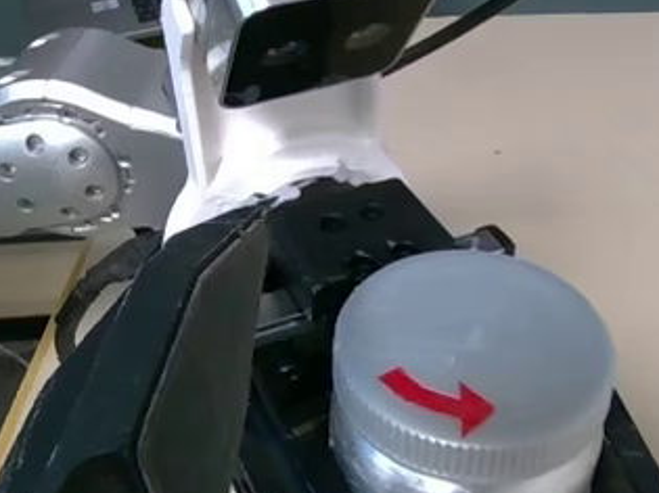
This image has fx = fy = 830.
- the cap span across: 44 mm
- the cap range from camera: 127 mm
